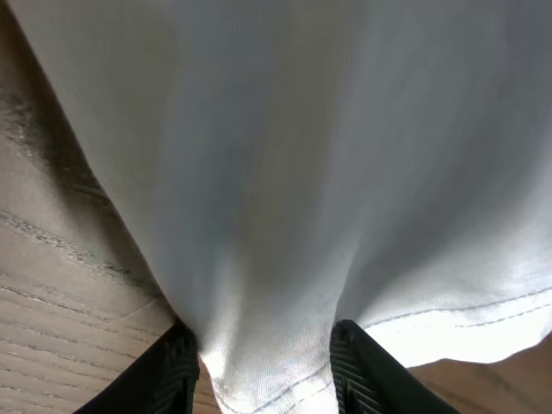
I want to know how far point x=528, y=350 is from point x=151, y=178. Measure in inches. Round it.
5 inches
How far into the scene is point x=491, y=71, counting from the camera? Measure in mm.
69 millimeters
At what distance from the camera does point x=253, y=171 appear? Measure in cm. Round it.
7 centimeters
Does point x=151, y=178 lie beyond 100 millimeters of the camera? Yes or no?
no
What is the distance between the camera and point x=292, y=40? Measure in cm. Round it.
6 centimeters
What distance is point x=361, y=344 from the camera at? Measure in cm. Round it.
8 centimeters
